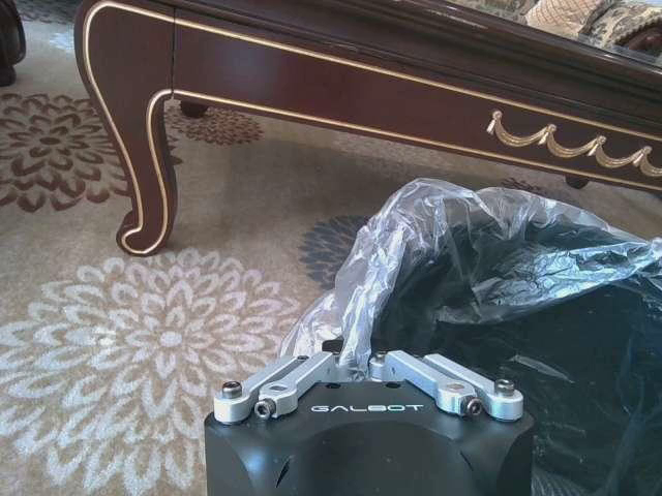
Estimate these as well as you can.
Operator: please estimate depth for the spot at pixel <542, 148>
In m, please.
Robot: 0.725 m from the camera.
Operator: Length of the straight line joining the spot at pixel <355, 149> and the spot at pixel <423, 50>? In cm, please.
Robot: Close to 83.6 cm.
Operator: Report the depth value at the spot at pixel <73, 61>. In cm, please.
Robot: Maybe 138.1 cm.
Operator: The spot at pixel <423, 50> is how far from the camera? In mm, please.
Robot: It's roughly 584 mm from the lens.
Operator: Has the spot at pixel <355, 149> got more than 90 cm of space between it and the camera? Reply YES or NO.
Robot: YES
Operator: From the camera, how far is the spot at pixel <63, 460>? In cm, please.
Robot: It's roughly 46.4 cm from the lens.
